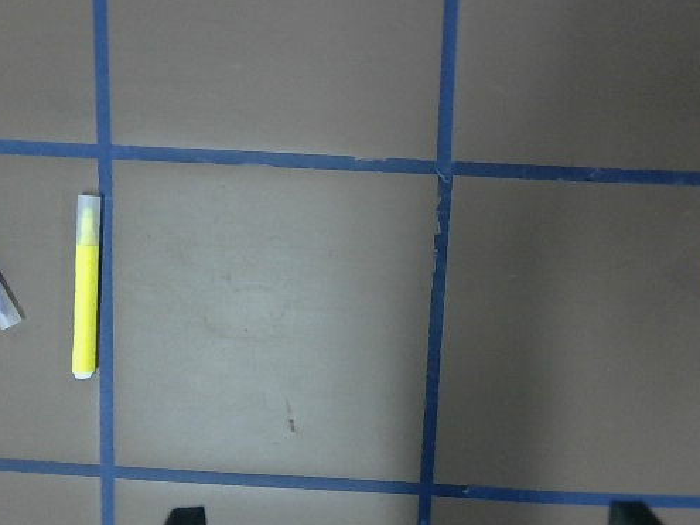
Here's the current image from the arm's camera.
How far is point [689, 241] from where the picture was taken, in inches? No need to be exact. 18 inches.
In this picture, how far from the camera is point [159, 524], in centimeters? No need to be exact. 48 centimeters.
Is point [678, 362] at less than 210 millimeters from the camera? No.
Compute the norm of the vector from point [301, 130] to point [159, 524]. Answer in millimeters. 307 millimeters.
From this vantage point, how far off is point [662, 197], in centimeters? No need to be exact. 45 centimeters.
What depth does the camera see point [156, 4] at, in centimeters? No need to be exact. 44 centimeters.
